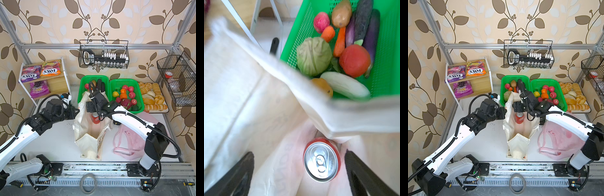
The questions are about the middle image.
* **sideways offset of the red can located at (321, 160) from fingertips (inches; count right as positive):** 1.5
* **the cloth tote located at (215, 101) left/right from fingers (inches; use signs: + is right):** -2.0
* **EE-frame delta to the cabbage located at (314, 55) (inches; positive means right and down and forward):** (1.5, -1.9, 8.5)
* **the green basket located at (390, 51) left or right of hand:** right
* **fingertips to the red can located at (321, 160) along approach axis (inches):** 2.1
* **Image up/down needed from the gripper axis for the green basket located at (390, 51):** up
